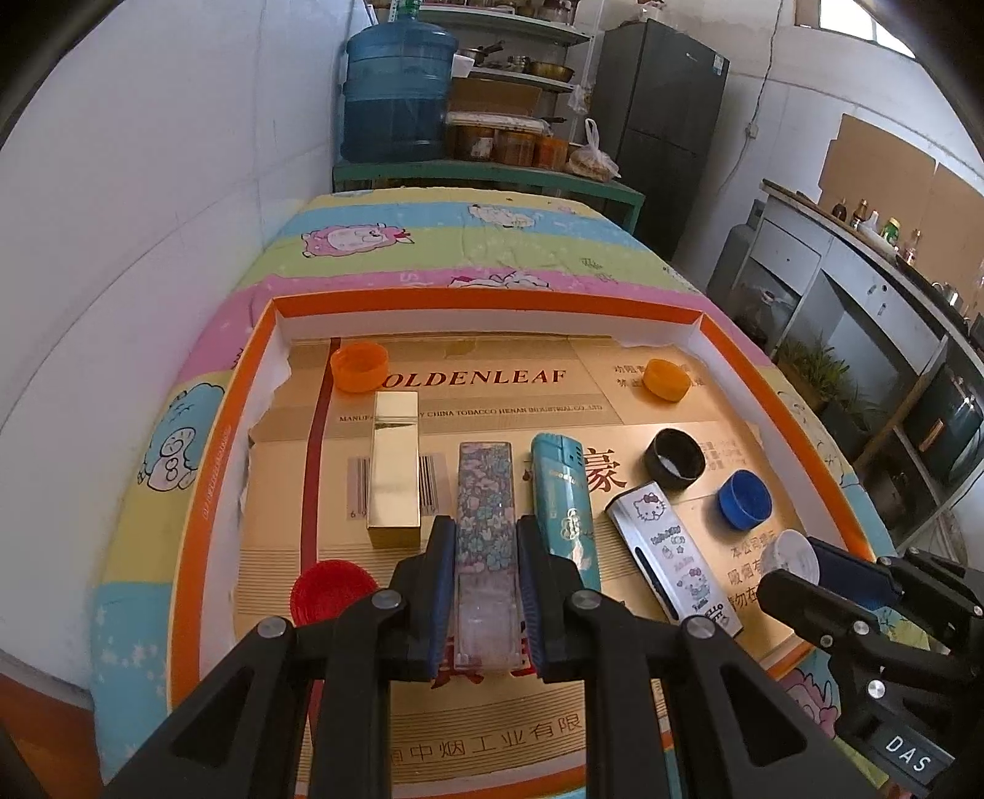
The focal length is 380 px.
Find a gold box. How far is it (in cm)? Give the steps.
Position in the image: (395, 468)
Edge pixels: (368, 467), (418, 467)
Size in pixels = 418 - 368 = 50 px
Actual size: about 1.8 cm
Distance from the camera = focal length * actual size / size in pixels = 380 * 1.8 / 50 = 13.7 cm
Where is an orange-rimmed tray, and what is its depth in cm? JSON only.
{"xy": [203, 492], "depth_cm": 10.4}
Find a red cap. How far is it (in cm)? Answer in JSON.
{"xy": [333, 590], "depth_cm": 10.7}
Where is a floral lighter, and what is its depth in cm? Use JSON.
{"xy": [484, 517], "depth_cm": 12.0}
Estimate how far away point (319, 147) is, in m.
0.52
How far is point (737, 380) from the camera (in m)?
0.22
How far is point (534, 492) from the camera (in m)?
0.14
